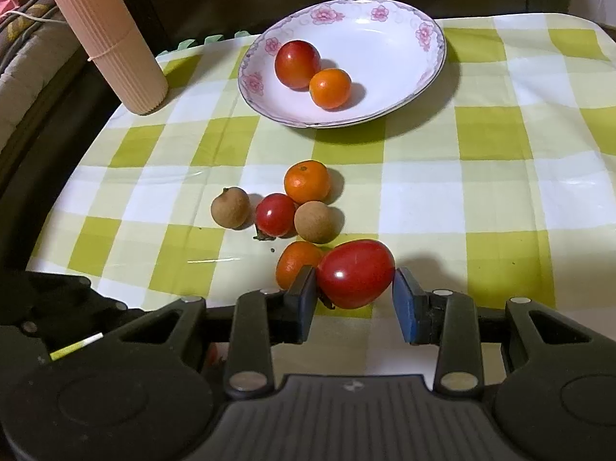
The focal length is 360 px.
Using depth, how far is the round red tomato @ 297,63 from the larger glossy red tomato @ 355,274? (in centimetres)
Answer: approx 21.6 centimetres
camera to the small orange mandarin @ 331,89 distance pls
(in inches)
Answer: I'd say 11.0 inches.
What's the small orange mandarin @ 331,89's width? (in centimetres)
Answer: That'd be about 3.4 centimetres.
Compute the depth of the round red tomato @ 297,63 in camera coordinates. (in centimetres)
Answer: About 29.3 centimetres.
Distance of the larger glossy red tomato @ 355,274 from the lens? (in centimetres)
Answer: I'd say 13.8 centimetres.
